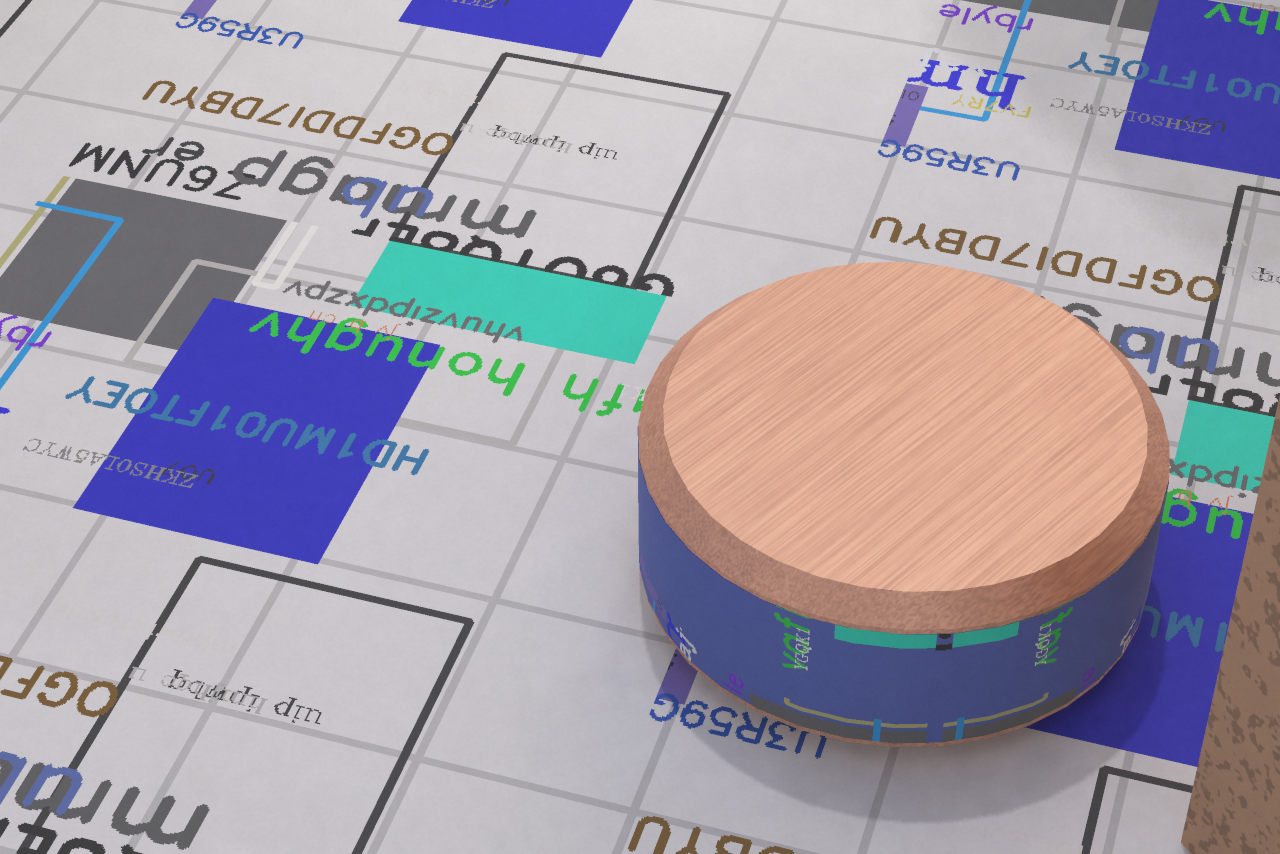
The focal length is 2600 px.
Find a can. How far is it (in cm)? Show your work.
Position in the image: (899, 503)
Edges: (638, 504), (1164, 504)
Apparent size = 1164 − 638 = 526 px
Real size ≈ 8.2 cm
Distance = focal length × real size ÷ apparent size = 2600 × 8.2 ÷ 526 = 40.5 cm
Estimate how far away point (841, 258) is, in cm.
49.8
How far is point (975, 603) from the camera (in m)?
0.39
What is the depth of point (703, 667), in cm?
41.4
